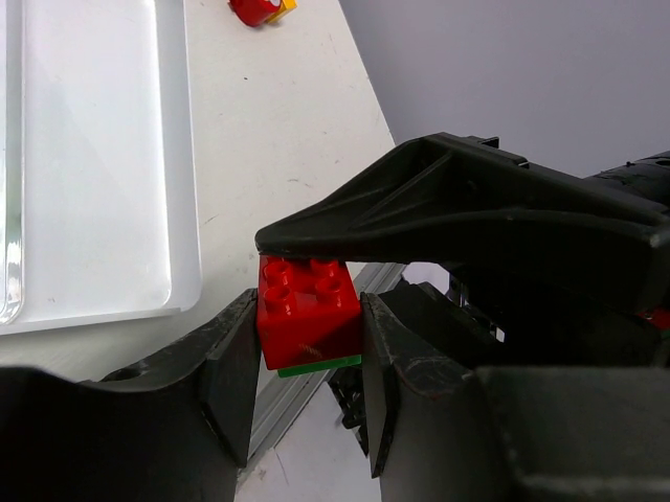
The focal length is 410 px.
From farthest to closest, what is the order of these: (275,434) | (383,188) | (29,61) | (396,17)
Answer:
(396,17) → (275,434) → (29,61) → (383,188)

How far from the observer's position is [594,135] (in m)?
0.532

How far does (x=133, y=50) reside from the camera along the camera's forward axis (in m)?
0.315

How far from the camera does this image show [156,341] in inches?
12.09

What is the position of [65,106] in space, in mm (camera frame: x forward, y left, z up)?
(274, 176, 100)

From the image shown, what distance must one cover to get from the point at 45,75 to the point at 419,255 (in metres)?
0.281

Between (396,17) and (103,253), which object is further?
(396,17)

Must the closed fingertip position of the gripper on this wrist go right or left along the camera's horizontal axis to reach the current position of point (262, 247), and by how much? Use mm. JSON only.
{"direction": "left", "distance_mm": 18}

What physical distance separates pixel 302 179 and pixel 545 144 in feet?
1.178

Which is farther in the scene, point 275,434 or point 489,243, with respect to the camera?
point 275,434

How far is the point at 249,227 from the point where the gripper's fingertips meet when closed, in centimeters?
25.1

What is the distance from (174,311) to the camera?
11.61 inches

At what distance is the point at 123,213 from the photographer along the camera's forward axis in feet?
0.972

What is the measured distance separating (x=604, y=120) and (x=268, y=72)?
42.5 centimetres

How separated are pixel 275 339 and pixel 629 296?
9.1 cm

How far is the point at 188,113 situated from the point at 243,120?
0.099m

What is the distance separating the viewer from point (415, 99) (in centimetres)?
62.0

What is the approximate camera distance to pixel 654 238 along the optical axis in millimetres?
85

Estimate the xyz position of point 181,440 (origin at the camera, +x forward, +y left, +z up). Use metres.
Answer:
(0.056, 0.020, -0.025)

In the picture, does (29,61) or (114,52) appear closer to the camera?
(29,61)

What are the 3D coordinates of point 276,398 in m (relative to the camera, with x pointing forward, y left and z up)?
(0.389, 0.048, -0.137)

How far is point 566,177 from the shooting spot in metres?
0.115

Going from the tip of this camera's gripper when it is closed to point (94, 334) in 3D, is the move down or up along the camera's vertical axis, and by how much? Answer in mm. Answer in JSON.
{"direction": "down", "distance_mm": 37}

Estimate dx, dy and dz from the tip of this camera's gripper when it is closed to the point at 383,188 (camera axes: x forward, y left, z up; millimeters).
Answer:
(16, -28, 43)

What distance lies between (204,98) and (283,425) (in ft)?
1.013

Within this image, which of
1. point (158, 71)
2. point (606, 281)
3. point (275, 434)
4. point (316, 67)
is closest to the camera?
point (606, 281)

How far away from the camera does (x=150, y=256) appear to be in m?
0.308
